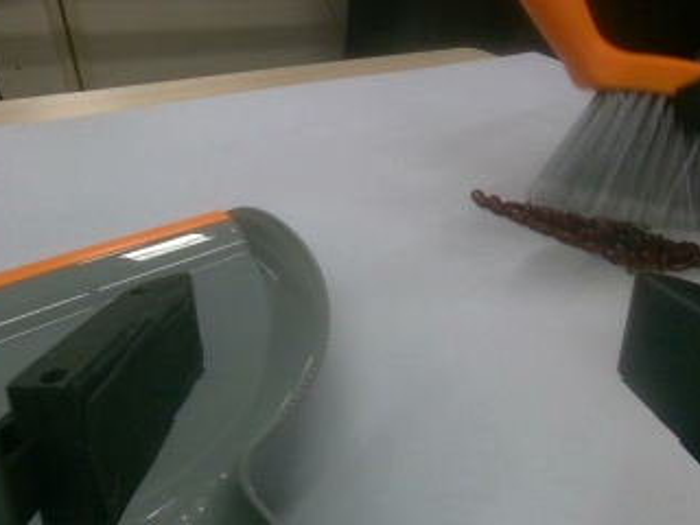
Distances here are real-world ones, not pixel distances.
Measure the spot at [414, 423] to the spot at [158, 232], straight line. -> ~15.2 cm
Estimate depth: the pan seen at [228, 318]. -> 19.7 cm, roughly.
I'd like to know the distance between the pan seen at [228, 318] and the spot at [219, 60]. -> Around 148.5 cm, point to point.
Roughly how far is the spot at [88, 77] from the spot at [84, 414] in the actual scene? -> roughly 148.5 cm
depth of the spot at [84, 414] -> It's roughly 6.1 cm from the lens.
